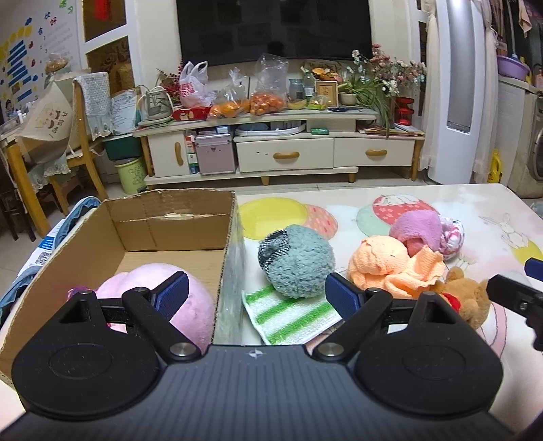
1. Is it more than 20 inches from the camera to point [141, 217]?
no
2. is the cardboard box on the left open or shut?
open at the top
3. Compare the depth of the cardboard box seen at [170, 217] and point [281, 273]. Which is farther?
the cardboard box seen at [170, 217]
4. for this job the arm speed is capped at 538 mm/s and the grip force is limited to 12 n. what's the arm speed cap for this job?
the arm speed is capped at 538 mm/s.
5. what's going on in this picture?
a black gripper with blue tips is over a table with a bunch of plush-looking things and a cardboard box, with a white cabinet and a dark screen in the background.
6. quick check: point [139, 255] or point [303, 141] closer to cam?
point [139, 255]
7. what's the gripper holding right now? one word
nothing
